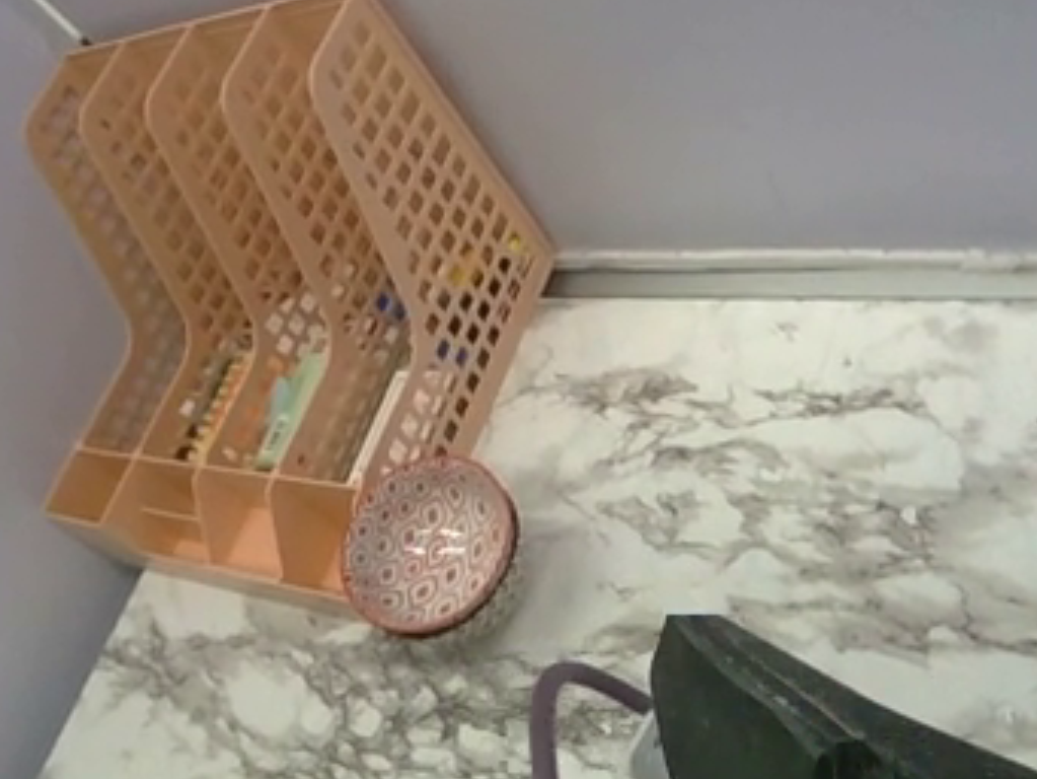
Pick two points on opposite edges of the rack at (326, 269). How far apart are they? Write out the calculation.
Real size: about 40.1 cm
Opposite edges: (277, 2), (312, 604)
Apparent size = sqrt((312 - 277)^2 + (604 - 2)^2) = 603 px
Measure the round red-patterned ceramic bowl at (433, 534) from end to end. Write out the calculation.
Real size: about 11.6 cm
Opposite edges: (397, 634), (462, 461)
Apparent size = sqrt((462 - 397)^2 + (634 - 461)^2) = 185 px
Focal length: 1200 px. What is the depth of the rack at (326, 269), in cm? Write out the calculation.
Distance from the camera = focal length * real size / apparent size = 1200 * 40.1 / 603 = 79.8 cm
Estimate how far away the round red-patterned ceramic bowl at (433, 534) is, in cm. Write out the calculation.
Distance from the camera = focal length * real size / apparent size = 1200 * 11.6 / 185 = 75.2 cm
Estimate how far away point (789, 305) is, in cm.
77.2
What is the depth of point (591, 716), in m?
0.70
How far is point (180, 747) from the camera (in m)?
0.89
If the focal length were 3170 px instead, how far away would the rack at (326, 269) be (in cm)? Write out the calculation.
Distance from the camera = focal length * real size / apparent size = 3170 * 40.1 / 603 = 210.8 cm
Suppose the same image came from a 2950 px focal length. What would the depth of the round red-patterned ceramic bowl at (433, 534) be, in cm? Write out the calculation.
Distance from the camera = focal length * real size / apparent size = 2950 * 11.6 / 185 = 185.0 cm
